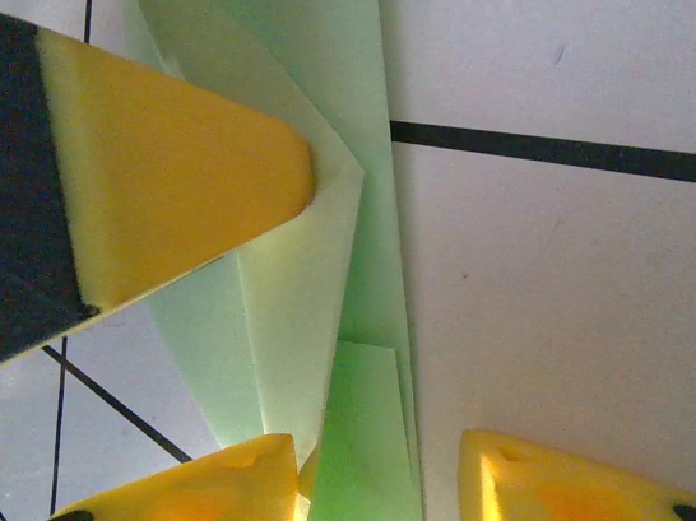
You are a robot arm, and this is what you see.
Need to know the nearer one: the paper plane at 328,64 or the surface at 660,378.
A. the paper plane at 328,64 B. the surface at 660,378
B. the surface at 660,378
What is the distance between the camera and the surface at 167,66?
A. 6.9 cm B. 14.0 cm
B. 14.0 cm
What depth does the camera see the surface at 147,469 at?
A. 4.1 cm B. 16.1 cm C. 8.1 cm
B. 16.1 cm
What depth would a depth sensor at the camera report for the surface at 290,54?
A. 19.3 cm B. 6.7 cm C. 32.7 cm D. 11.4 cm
D. 11.4 cm
